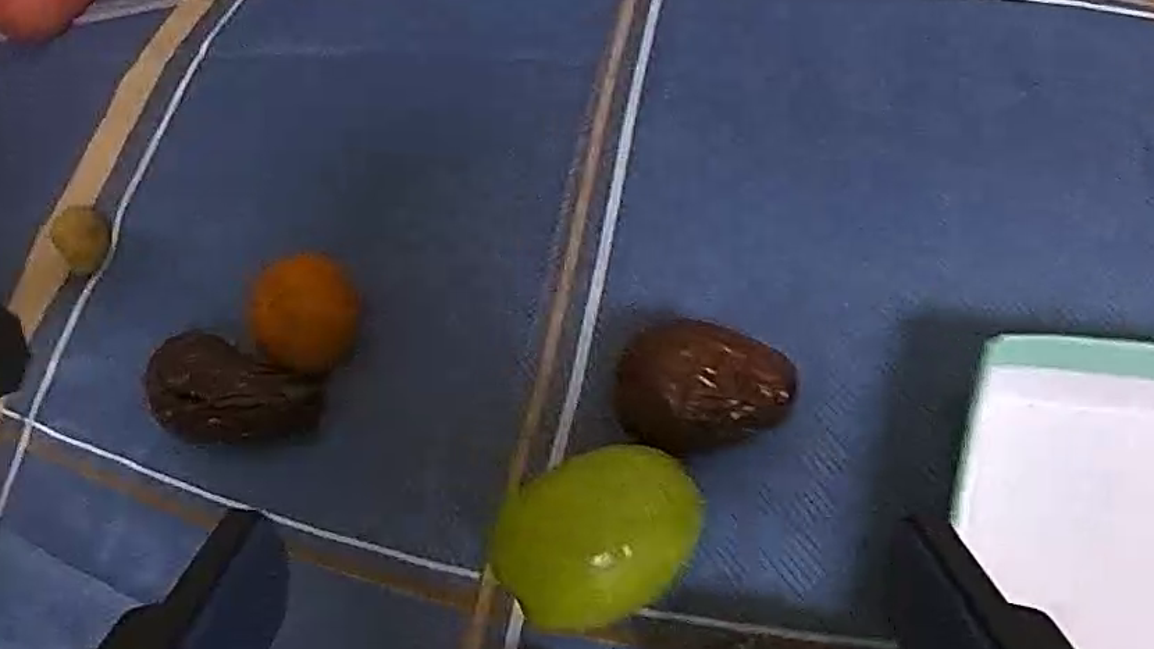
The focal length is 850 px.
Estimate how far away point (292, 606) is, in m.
0.22
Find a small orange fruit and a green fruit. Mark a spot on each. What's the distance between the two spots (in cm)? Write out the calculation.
Small orange fruit: at (299, 298), depth ≈ 23.7 cm
Green fruit: at (584, 542), depth ≈ 17.8 cm
Offset in the image plane ≈ 9.7 cm
Depth offset = 23.7 - 17.8 = 5.9 cm
Straight-line distance = √(offset in the image plane² + depth offset²) = √(9.7² + 5.9²) = 11.4 cm
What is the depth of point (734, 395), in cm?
19.9
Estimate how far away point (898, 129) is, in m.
0.25
